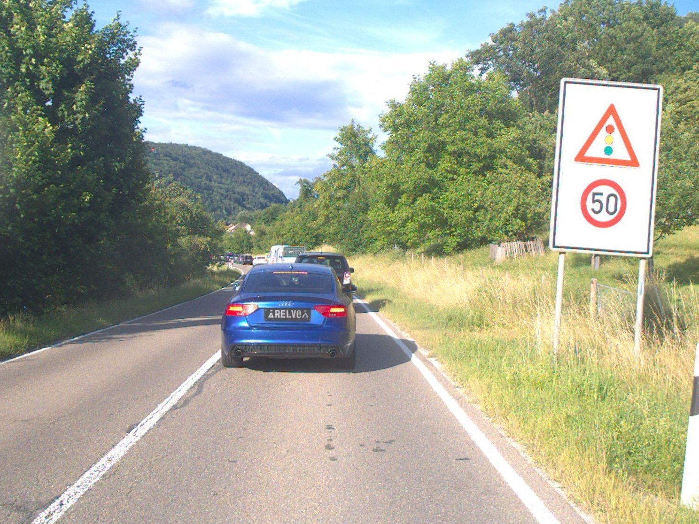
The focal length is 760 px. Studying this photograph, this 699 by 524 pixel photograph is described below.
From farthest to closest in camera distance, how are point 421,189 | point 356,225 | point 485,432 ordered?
point 356,225 > point 421,189 > point 485,432

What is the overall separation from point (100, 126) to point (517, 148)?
107ft

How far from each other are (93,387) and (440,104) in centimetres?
4055

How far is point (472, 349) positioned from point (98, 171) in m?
11.0

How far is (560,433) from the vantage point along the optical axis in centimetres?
635

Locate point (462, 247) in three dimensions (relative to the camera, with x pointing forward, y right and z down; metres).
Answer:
(50.93, 7.55, -0.93)

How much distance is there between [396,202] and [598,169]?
131 ft

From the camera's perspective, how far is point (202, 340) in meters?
13.5

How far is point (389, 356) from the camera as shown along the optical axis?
1189 centimetres

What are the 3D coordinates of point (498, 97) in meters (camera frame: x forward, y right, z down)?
(47.29, 9.30, -9.74)

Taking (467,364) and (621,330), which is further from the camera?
(621,330)

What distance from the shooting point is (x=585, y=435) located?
238 inches

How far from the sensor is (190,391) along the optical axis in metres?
8.47

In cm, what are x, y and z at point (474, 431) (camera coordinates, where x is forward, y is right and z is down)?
(665, 109, 141)

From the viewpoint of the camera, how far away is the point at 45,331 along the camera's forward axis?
13313mm

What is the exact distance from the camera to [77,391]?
27.3 ft

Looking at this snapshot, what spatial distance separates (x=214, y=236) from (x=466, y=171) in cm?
1605

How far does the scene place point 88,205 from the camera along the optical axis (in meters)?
16.5

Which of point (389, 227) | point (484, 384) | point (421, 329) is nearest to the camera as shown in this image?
point (484, 384)

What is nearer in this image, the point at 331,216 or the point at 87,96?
the point at 87,96

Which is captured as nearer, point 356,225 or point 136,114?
point 136,114

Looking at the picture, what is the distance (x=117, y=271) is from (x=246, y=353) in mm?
17620

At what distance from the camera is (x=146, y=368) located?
10.1m
